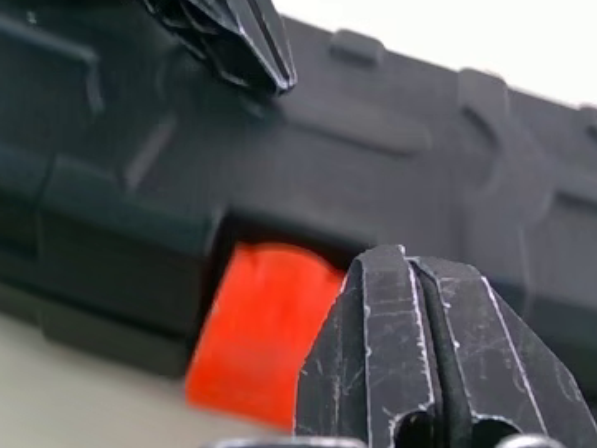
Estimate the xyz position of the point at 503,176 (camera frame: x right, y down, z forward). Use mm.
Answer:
(58, -14, 179)

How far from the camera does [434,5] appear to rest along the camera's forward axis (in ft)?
1.39

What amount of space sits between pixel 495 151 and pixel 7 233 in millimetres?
129

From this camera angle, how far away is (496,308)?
0.08 m

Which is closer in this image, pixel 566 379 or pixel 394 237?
pixel 566 379

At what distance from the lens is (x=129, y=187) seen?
14.8 cm

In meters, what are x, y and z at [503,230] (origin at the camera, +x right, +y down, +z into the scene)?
(0.052, 0.001, 0.162)

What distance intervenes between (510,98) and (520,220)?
64 millimetres

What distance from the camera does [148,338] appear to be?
16.2 centimetres

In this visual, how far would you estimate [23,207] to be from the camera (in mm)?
147

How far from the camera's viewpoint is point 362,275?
0.08m

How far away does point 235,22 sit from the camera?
177 millimetres

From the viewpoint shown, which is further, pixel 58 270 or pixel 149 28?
pixel 149 28

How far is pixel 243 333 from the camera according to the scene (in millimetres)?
141

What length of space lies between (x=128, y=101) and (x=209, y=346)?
0.227 feet

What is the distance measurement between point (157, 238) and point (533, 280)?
88 mm

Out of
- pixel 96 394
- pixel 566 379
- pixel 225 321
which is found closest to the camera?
pixel 566 379

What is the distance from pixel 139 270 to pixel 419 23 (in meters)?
0.30

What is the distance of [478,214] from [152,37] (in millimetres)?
108

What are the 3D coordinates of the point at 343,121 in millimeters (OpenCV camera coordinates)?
(13, -28, 181)

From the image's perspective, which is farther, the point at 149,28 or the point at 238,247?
the point at 149,28

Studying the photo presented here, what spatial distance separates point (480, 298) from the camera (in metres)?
0.08

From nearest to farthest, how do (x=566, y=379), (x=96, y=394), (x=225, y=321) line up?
(x=566, y=379), (x=225, y=321), (x=96, y=394)
